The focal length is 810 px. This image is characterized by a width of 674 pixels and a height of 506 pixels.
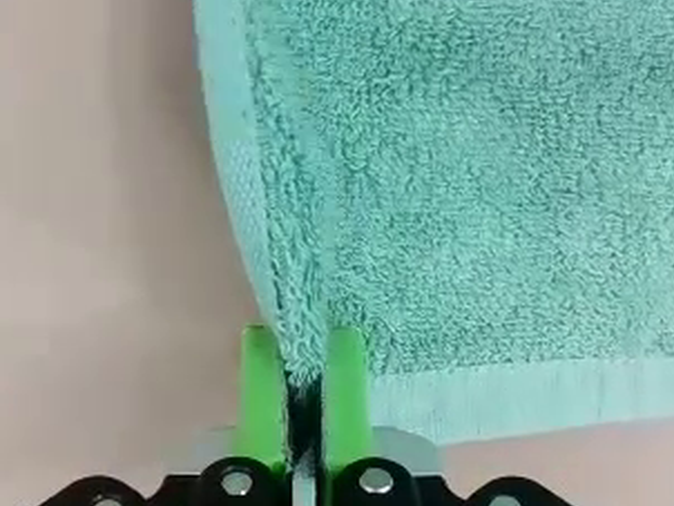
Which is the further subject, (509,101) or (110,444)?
(110,444)

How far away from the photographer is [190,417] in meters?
0.185

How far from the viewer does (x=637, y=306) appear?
0.170 metres

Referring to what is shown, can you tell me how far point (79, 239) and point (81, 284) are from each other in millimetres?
10

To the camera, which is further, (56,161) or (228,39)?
(56,161)

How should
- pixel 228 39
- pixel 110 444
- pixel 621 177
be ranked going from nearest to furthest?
pixel 228 39 → pixel 621 177 → pixel 110 444

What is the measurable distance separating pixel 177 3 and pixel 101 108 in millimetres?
26

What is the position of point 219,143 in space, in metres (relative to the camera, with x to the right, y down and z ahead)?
(-0.020, -0.019, 0.140)

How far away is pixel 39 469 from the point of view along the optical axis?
0.187 meters

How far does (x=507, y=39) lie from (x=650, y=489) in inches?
5.61

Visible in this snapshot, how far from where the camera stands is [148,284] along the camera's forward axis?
0.170 m

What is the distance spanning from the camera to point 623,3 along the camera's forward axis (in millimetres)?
142

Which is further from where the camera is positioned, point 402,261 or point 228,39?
point 402,261

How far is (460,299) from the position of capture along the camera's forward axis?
162 mm

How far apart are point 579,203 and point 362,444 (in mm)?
71

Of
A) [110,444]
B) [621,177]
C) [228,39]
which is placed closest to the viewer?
[228,39]

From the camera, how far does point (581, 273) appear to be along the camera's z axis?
0.537 feet

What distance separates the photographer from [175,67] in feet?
0.497

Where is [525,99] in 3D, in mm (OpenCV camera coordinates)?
(35, -28, 147)

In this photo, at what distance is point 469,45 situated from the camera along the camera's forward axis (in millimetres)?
142

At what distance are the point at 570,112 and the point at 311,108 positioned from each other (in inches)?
1.95

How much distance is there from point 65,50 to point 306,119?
0.163 ft

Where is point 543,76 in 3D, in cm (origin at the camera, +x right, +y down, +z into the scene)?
(3.9, -3.2, 14.5)
